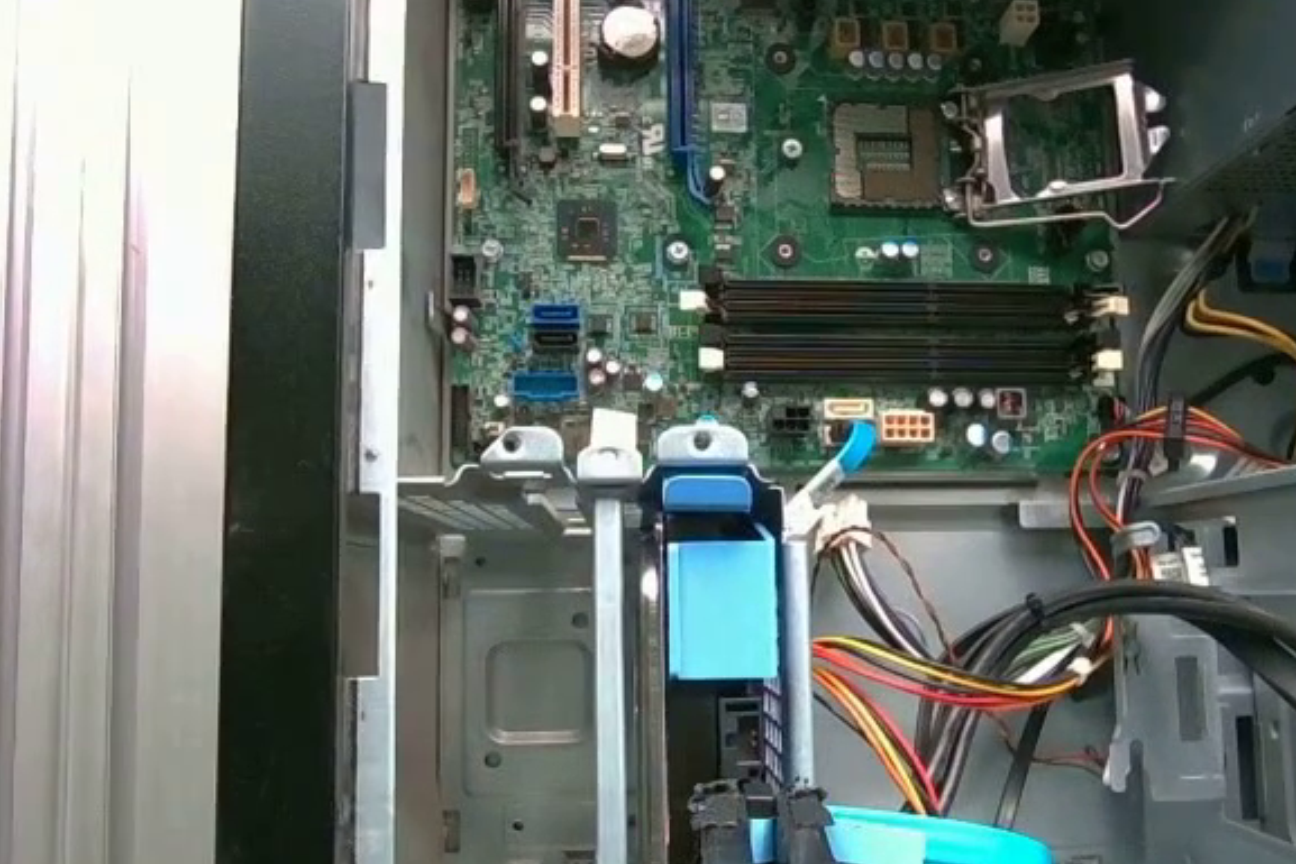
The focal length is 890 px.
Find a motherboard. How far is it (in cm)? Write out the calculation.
Location: (713, 149)
Edge pixels: (452, 216), (1097, 216)
Apparent span = 1097 - 452 = 645 px
Real span ≈ 23.6 cm
Depth = focal length × real span / apparent span = 890 × 23.6 / 645 = 32.6 cm
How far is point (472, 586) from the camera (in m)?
0.323
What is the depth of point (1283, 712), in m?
0.319
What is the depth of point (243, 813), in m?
0.145
